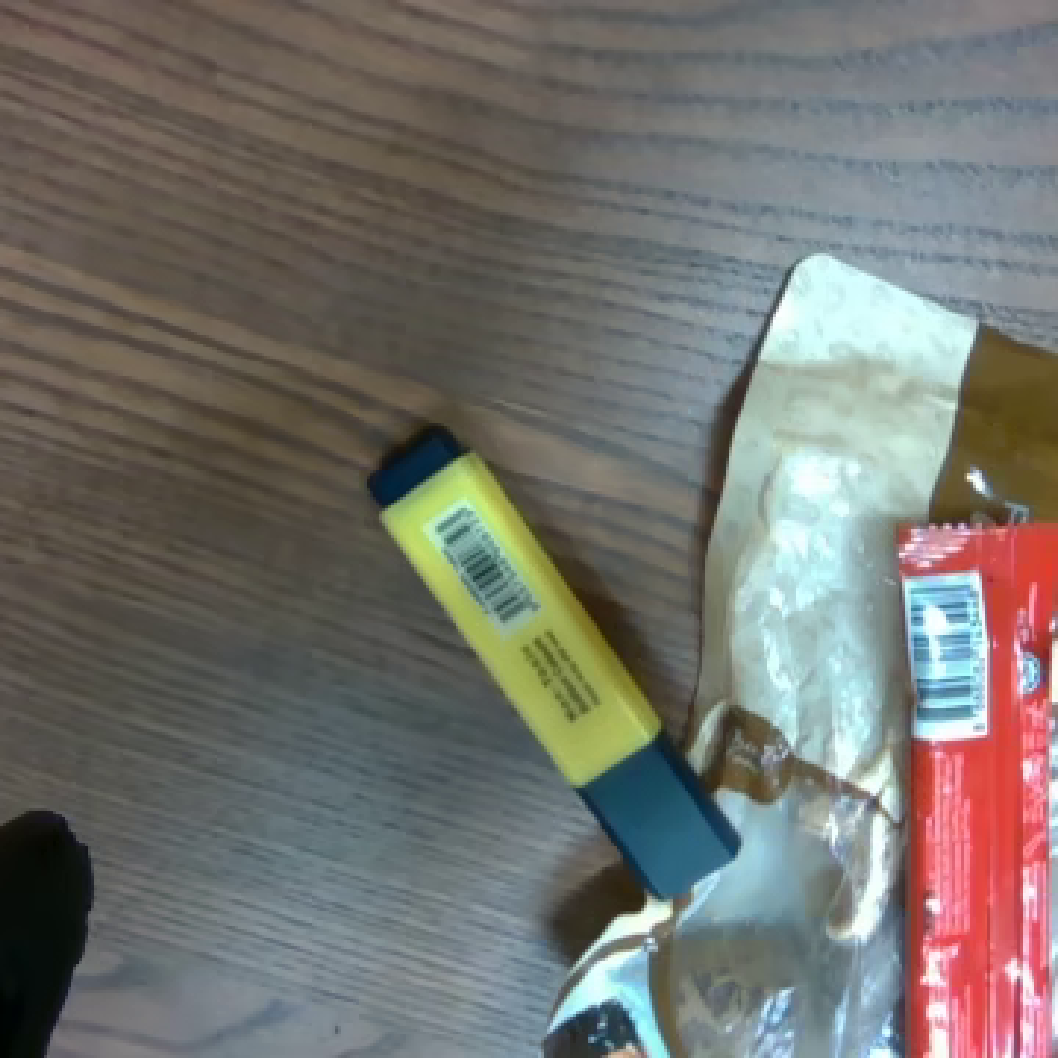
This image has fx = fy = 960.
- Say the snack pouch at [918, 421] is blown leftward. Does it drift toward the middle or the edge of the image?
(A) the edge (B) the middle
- B
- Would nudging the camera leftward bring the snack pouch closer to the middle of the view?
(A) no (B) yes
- A
